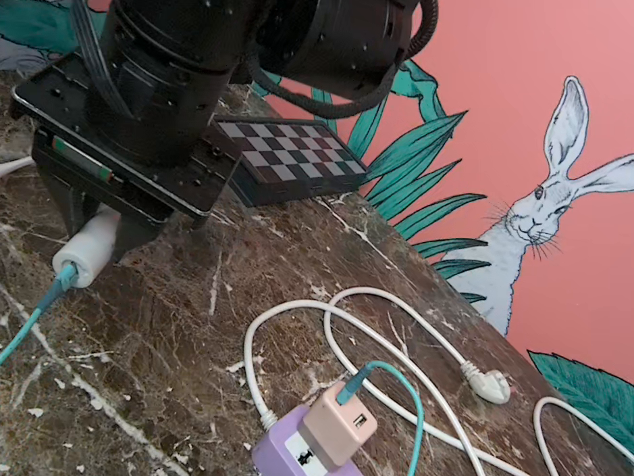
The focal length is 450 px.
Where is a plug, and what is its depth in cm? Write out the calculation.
Pixel: (340, 428)
Edges: (311, 448), (361, 403)
Size in pixels = sqrt((361 - 311)^2 + (448 - 403)^2) = 67 px
Real size ≈ 4.8 cm
Depth = focal length * real size / size in pixels = 450 * 4.8 / 67 = 32.2 cm
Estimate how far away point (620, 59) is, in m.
0.54
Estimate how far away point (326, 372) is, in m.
0.44
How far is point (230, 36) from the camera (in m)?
0.18
